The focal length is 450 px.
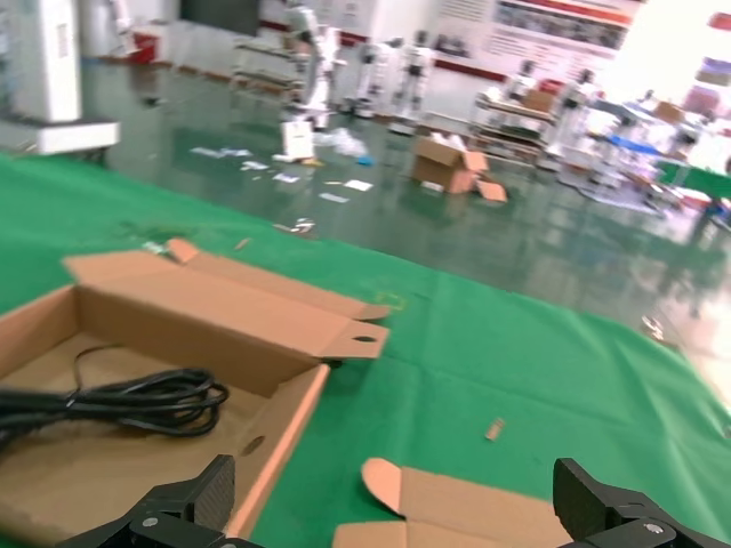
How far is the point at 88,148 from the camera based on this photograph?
2.794 meters

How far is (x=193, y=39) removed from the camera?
618.8cm

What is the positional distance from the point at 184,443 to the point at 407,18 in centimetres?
630.8

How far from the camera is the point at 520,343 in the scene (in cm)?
58.3

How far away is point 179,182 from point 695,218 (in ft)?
18.182

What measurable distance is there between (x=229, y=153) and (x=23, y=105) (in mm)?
1451

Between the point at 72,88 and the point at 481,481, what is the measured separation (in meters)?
3.197

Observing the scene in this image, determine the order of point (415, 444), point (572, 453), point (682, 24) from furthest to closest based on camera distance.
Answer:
point (682, 24), point (572, 453), point (415, 444)

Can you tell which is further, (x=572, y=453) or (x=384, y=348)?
(x=384, y=348)

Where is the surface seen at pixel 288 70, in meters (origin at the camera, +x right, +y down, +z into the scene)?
(-1.062, -2.765, 5.948)

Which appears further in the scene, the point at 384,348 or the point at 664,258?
the point at 664,258

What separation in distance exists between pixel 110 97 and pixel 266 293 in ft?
16.429

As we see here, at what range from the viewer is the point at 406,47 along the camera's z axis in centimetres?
570.1

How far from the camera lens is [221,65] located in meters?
6.228

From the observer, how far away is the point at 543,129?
5.416m

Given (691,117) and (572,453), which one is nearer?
(572,453)

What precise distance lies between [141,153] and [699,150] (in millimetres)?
5625

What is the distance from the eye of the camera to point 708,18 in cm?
466.1

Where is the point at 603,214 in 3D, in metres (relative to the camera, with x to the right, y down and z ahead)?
(2.437, -0.652, 4.598)

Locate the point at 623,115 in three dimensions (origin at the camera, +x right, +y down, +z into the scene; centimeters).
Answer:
(285.0, -180.3, 495.0)

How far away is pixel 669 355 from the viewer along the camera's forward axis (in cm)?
62.5

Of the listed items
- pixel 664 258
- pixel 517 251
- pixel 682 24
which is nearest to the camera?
pixel 517 251

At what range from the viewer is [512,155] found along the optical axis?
5635 millimetres
